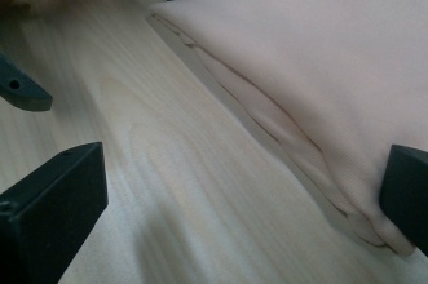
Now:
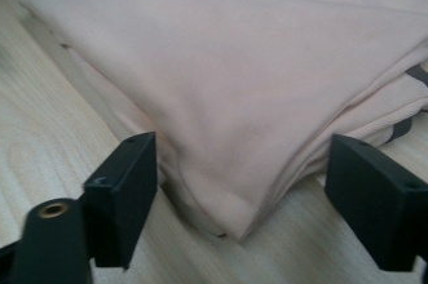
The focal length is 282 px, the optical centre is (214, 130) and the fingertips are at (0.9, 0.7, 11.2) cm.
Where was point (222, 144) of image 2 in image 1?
[381, 152]
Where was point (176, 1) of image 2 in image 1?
out of view
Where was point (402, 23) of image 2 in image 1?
out of view
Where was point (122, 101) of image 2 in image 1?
[261, 101]
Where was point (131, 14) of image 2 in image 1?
[258, 13]
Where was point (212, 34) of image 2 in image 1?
[349, 30]
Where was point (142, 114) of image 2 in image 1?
[284, 115]
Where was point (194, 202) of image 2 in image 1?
[355, 209]
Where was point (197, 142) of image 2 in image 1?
[360, 151]
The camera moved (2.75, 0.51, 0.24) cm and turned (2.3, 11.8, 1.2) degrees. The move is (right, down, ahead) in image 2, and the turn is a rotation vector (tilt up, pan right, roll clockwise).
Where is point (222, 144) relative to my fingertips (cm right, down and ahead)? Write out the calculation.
Match in image 1: (381, 152)
Lens distortion: small
Without the rotation = (381, 152) rotated by (-2.3, -11.8, -1.2) degrees = (311, 158)
Parallax in x = 311 - 222 = 89 px
Pixels from centre = 311 - 214 = 97 px
Depth = (focal length * move right - pixels from centre * move ahead) / parallax = (282 * 2.75 - 97 * 0.24) / 89 = (775.5 - 23.28) / 89 = 752.22 / 89 = 8.5 cm
Right of the camera = (x - centre x) * depth / focal length = (222 - 214) * 8.5 / 282 = 0.2 cm
Down from the camera = (y - centre y) * depth / focal length = (144 - 130) * 8.5 / 282 = 0.4 cm
Offset = (right, down, depth) - fingertips = (0.2, 0.4, 8.5) - (0.9, 0.7, 11.2) = (-0.7, -0.3, -2.7) cm
Between the fingers? maybe
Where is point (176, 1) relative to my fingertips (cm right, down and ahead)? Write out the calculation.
Match in image 1: out of view, so can't triangulate
Depth by eye ~ 12.8 cm
Right of the camera = (x - centre x) * depth / focal length = (176 - 214) * 12.8 / 282 = -1.7 cm
Down from the camera = (y - centre y) * depth / focal length = (1 - 130) * 12.8 / 282 = -5.9 cm
Offset = (right, down, depth) - fingertips = (-1.7, -5.9, 12.8) - (0.9, 0.7, 11.2) = (-2.6, -6.6, 1.6) cm
Between the fingers? no
